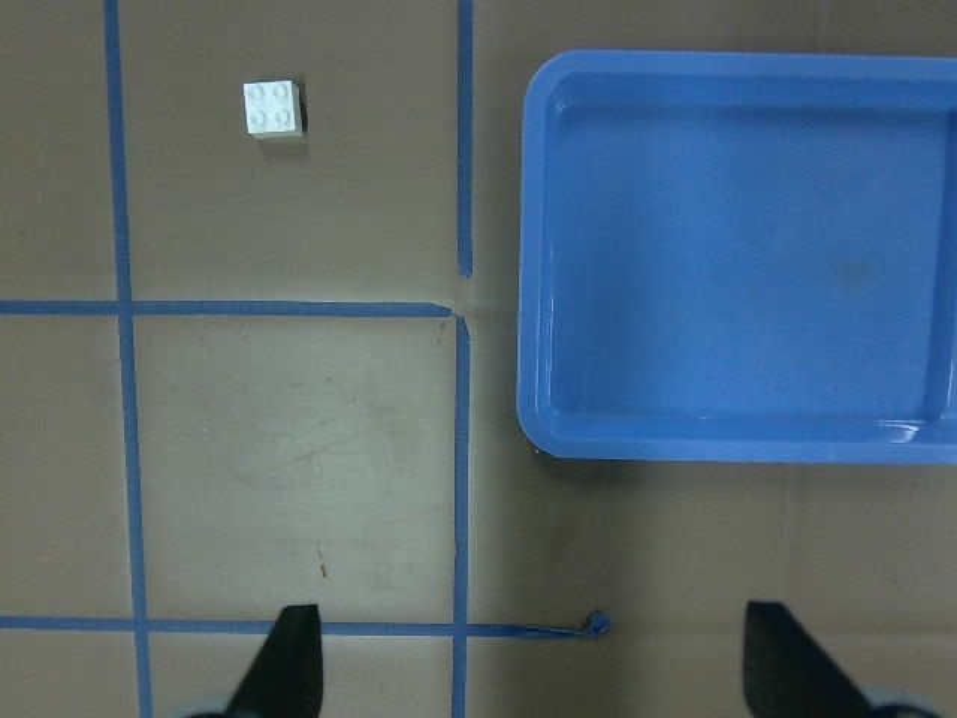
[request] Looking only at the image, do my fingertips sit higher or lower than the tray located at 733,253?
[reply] lower
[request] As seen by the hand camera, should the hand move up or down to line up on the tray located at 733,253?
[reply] up
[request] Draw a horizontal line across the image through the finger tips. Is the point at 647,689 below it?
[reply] yes
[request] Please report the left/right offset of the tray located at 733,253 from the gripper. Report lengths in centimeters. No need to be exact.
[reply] right: 16 centimeters
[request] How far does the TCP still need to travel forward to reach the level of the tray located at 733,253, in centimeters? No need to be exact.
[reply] ~33 centimeters
